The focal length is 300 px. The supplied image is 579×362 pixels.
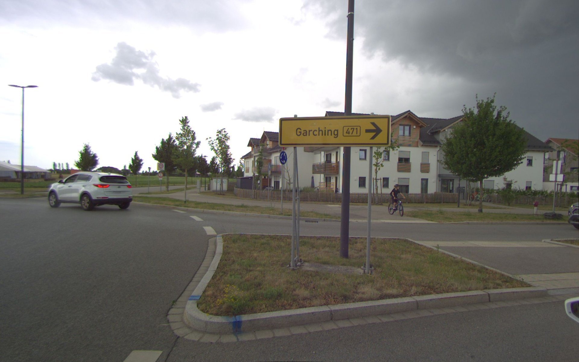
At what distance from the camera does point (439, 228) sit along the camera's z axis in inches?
409

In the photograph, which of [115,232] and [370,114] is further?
[115,232]

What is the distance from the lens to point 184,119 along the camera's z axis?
18.9 meters

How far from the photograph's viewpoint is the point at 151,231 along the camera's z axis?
7.67 metres

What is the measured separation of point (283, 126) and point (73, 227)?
6.69 m

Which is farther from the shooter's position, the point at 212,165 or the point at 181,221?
the point at 212,165

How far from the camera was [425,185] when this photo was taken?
33.7m

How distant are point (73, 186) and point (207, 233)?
29.9 feet

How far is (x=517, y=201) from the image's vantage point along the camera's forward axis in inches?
1183

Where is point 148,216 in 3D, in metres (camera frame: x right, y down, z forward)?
(-5.12, 1.15, 10.63)

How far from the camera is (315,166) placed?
43.8 meters

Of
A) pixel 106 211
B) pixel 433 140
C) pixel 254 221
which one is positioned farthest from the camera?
pixel 433 140

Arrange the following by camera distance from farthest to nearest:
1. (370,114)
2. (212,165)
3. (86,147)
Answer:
1. (212,165)
2. (86,147)
3. (370,114)

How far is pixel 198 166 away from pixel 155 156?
25201 millimetres

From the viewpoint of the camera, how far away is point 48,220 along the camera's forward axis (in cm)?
892

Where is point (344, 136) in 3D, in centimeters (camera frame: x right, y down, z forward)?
(82, -70, 458)

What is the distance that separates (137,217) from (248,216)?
12.9 ft

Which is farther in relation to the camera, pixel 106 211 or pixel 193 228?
pixel 106 211

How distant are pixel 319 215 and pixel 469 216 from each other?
739 centimetres

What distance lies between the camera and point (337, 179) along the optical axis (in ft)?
110

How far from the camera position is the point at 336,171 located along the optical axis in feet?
112

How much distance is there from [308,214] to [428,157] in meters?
25.8

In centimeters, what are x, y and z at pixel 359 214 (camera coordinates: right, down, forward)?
(323, 145, 1412)
